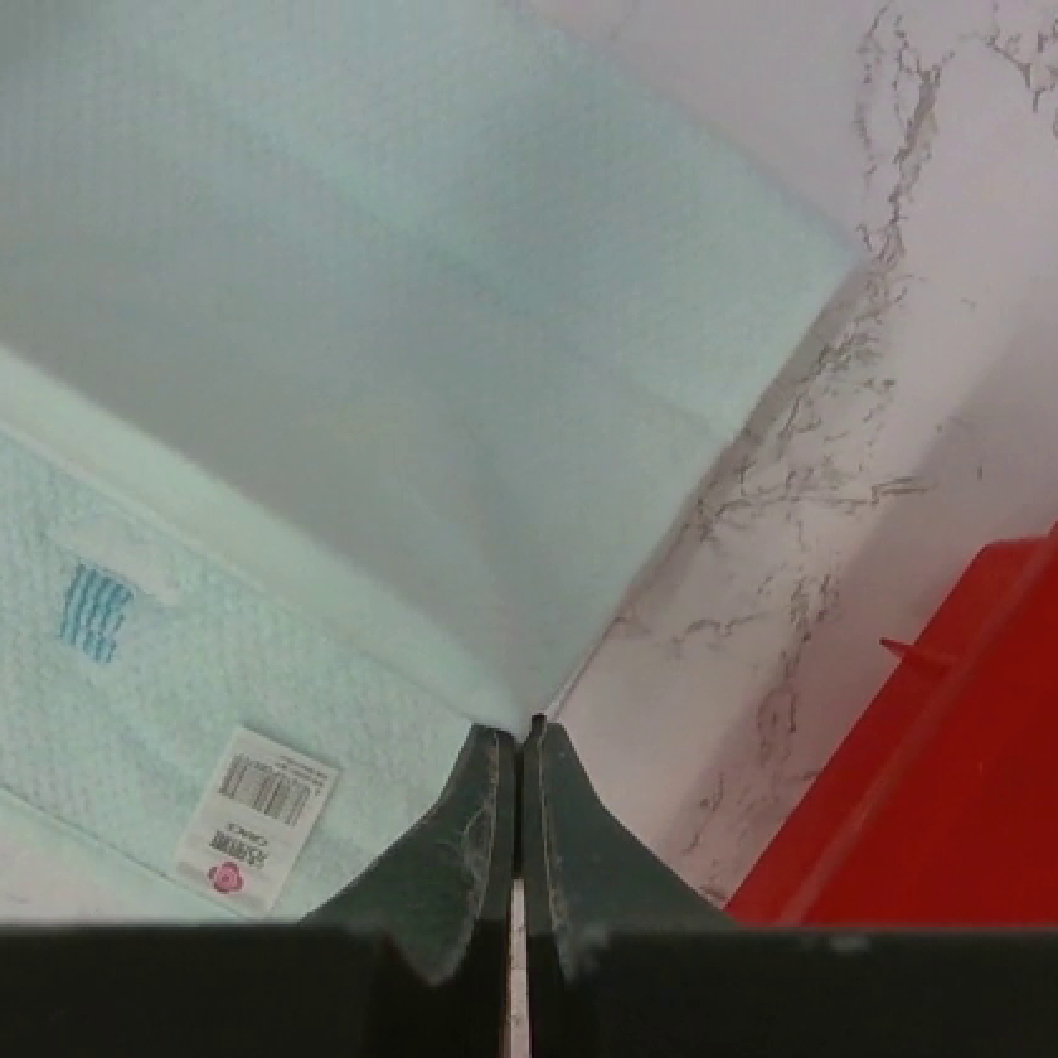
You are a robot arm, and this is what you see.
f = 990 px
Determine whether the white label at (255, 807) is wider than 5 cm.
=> Nope.
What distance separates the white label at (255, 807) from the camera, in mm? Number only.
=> 270
